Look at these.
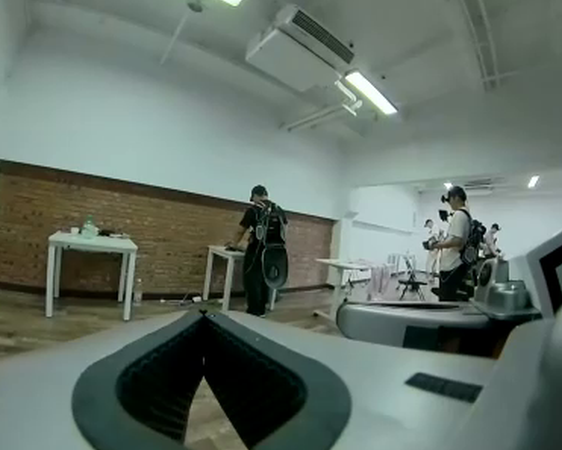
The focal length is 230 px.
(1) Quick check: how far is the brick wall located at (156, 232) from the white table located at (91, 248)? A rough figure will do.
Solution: 1.0 m.
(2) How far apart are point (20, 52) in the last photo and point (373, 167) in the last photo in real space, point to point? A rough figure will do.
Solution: 6.1 m.
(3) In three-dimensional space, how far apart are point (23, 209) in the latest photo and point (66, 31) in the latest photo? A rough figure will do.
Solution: 2.3 m.
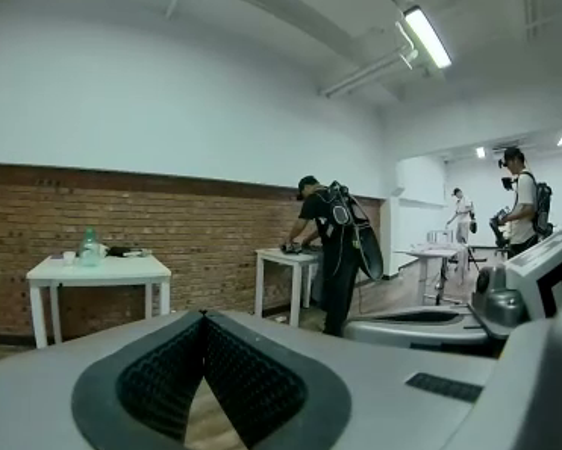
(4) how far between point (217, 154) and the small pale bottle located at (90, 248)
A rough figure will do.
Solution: 1.3 m.
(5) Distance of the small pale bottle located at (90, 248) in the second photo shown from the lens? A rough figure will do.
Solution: 1.1 m.
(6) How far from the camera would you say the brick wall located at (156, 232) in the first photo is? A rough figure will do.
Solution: 2.5 m.
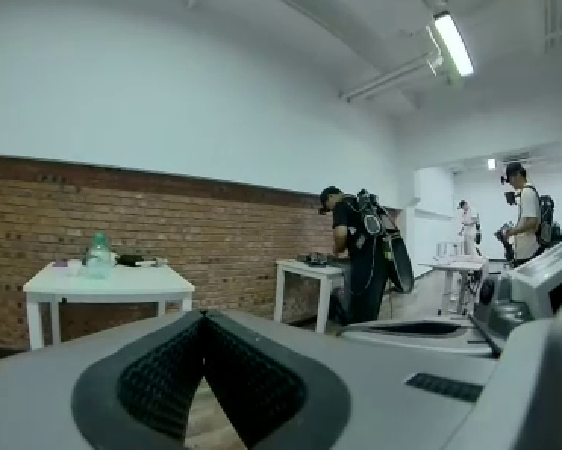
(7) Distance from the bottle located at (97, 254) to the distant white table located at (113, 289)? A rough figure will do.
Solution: 0.2 m.
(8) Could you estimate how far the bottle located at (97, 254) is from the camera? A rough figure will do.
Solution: 0.9 m.
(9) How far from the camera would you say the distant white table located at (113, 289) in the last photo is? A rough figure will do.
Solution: 0.9 m.
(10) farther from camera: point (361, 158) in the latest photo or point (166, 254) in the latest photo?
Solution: Point (361, 158) in the latest photo.
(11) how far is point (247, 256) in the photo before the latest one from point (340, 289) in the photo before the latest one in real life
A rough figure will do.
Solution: 0.9 m.
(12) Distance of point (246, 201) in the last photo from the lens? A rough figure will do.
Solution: 2.1 m.
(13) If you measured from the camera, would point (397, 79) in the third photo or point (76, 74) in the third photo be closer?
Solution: Point (76, 74) in the third photo.
